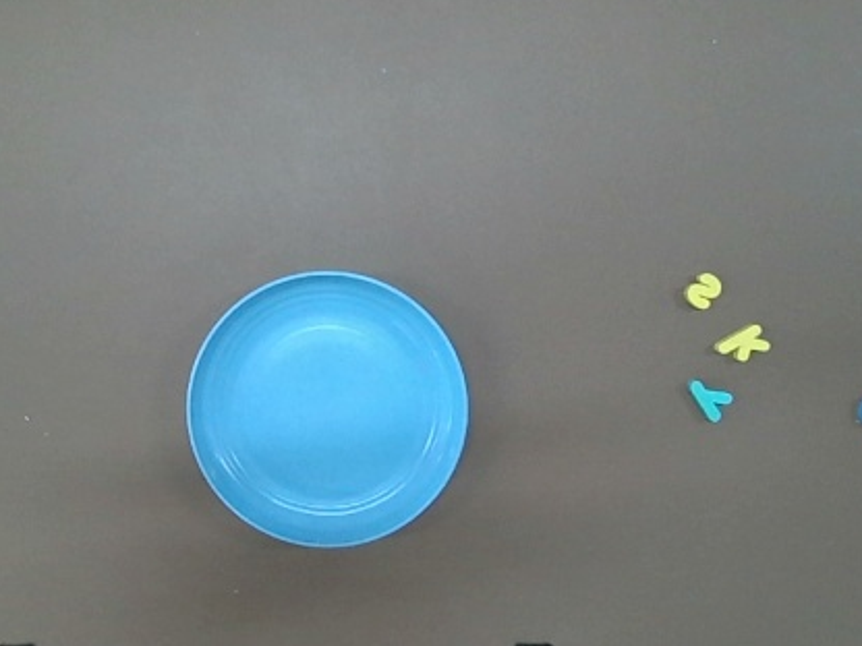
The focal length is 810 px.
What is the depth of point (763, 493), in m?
0.593
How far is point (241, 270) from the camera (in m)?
0.578
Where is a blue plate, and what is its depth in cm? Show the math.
Position in the image: (326, 406)
Endpoints: (187, 408), (467, 408)
Size in the image = 467 − 187 = 280 px
True size ≈ 19.7 cm
Depth = focal length × true size ÷ size in the image = 810 × 19.7 ÷ 280 = 57.0 cm
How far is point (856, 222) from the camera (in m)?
0.569
